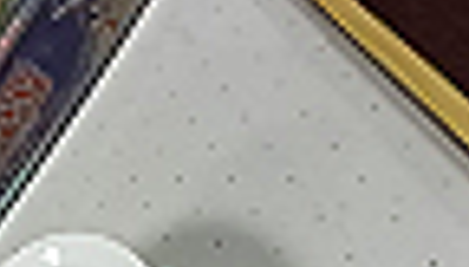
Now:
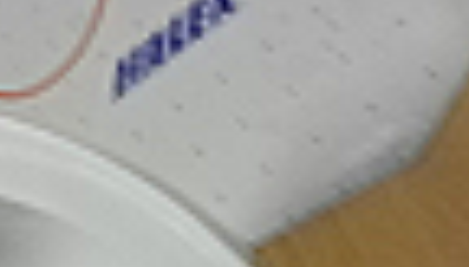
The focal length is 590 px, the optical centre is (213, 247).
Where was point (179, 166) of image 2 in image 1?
out of view
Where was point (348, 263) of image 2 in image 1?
out of view
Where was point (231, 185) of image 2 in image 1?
out of view
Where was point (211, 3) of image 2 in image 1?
out of view
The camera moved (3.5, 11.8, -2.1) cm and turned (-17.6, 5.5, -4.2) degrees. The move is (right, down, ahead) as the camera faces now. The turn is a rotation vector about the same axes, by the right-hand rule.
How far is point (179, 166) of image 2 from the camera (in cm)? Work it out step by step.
In image 1: out of view, so can't triangulate
Depth by eye ≈ 28.1 cm
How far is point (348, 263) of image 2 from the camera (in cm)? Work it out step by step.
In image 1: out of view, so can't triangulate
Depth by eye ≈ 23.2 cm
